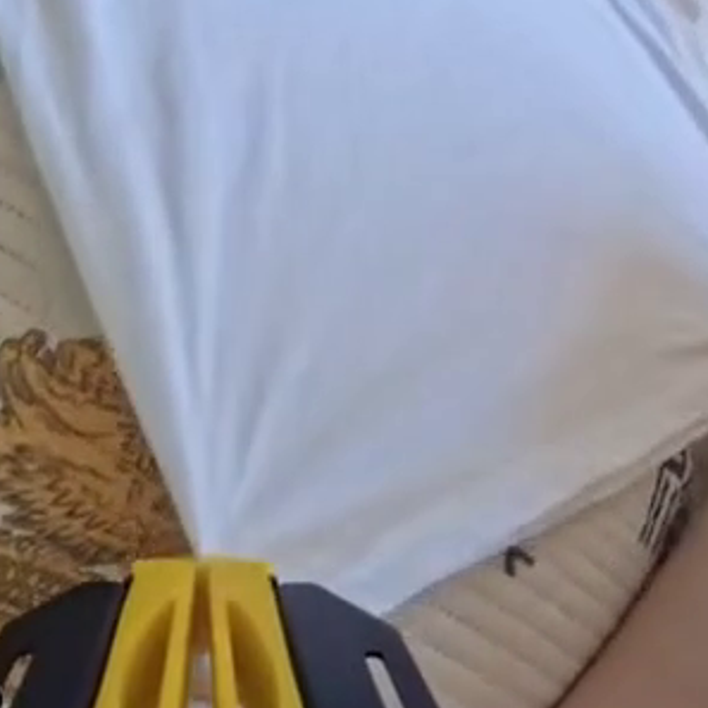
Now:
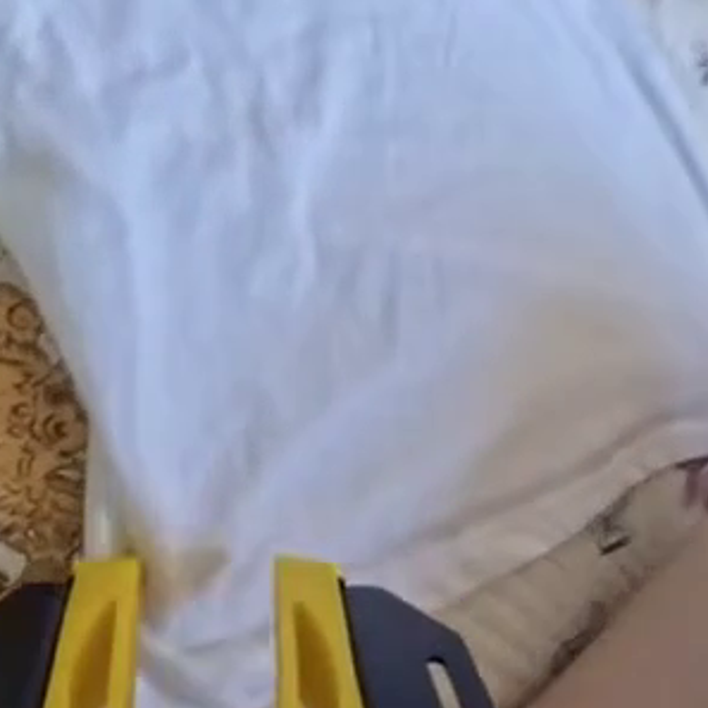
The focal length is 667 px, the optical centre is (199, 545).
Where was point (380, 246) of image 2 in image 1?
[441, 289]
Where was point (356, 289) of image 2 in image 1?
[421, 330]
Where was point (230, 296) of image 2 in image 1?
[308, 342]
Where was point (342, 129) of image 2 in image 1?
[400, 182]
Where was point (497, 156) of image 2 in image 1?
[546, 194]
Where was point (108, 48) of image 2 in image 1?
[186, 121]
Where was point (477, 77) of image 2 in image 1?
[524, 119]
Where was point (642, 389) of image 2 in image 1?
[698, 408]
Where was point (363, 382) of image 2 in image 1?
[431, 415]
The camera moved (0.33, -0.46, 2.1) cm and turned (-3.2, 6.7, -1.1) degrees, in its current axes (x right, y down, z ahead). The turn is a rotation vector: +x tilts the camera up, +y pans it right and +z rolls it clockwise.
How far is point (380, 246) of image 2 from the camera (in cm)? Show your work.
Match in image 1: (441, 289)
Lens distortion: too large to triangulate
Depth by eye ≈ 19.9 cm
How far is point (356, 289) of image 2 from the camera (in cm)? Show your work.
Match in image 1: (421, 330)
Lens distortion: too large to triangulate
Depth by eye ≈ 19.5 cm
